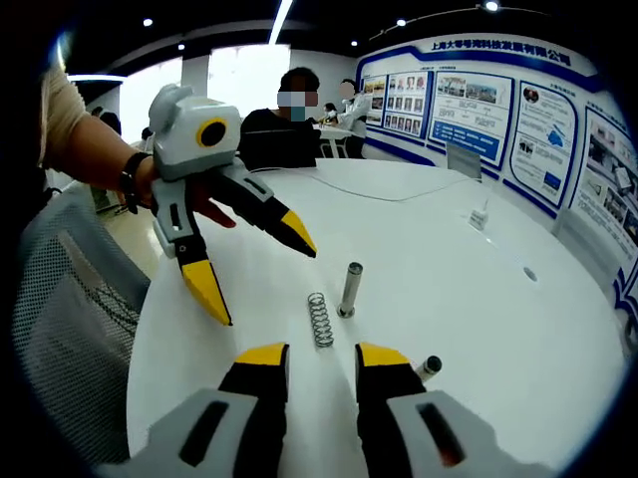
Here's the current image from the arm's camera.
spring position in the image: x=319, y=319
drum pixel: Not in view
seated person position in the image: x=284, y=123
